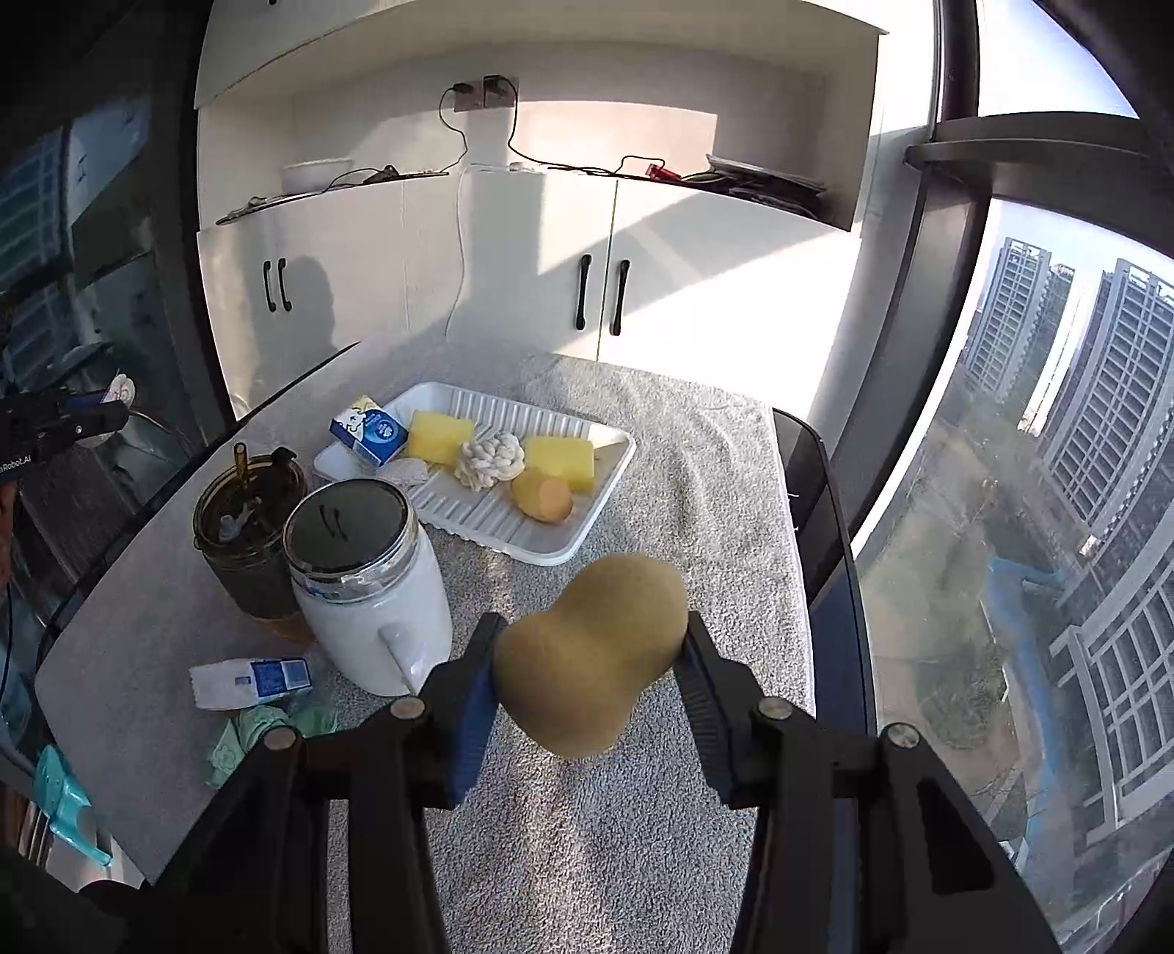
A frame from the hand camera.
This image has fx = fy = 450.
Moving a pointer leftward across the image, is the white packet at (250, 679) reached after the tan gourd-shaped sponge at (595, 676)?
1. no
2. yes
2
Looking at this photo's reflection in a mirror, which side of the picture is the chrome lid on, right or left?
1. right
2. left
1
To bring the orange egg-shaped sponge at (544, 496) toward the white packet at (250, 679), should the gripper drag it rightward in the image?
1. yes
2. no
2
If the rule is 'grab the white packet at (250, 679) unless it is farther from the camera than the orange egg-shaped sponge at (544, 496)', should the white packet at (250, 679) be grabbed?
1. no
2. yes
2
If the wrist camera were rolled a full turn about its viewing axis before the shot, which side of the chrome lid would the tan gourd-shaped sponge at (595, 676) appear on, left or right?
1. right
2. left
1
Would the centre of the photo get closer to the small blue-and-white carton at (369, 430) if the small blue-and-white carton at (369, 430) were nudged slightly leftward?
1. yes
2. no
2
